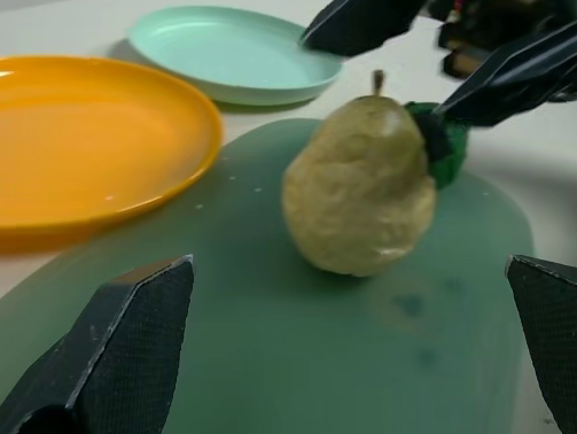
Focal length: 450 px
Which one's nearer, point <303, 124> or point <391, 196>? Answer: point <391, 196>
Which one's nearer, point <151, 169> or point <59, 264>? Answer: point <59, 264>
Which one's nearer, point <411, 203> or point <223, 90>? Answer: point <411, 203>
